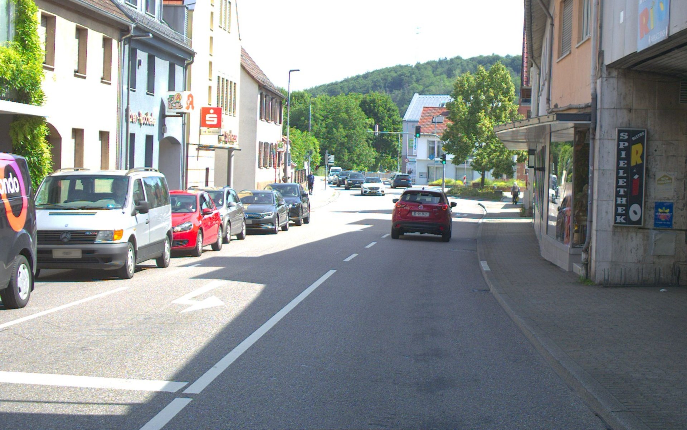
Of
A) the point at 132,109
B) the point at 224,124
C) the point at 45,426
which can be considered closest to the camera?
the point at 45,426

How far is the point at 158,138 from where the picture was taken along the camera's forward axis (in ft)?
134

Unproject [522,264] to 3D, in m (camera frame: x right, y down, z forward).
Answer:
(3.94, 1.16, 26.67)

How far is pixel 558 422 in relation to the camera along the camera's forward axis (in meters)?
8.71

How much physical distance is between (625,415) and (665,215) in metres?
12.4

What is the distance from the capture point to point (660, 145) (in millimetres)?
20240

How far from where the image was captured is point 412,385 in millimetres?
10192

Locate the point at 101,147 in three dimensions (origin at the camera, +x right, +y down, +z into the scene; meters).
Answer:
(-6.30, -1.64, 32.15)

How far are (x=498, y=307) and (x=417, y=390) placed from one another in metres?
8.51

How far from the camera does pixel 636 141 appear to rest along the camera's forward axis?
2016cm

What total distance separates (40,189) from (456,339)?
550 centimetres

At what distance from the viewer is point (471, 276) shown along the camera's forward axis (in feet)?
80.8

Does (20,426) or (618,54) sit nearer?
(20,426)

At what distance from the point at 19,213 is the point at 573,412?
319 inches

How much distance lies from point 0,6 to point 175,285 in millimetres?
10497

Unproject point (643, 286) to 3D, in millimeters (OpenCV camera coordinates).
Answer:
(4932, 1221, 19998)

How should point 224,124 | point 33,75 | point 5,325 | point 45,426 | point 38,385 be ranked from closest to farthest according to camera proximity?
point 45,426 < point 38,385 < point 5,325 < point 33,75 < point 224,124

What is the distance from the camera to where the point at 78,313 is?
583 inches

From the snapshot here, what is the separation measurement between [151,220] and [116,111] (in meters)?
13.4

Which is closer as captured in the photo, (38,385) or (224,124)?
(38,385)

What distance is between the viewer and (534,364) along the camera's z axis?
11831 mm

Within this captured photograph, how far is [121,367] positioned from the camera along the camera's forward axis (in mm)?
10332

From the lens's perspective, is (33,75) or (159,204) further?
(33,75)
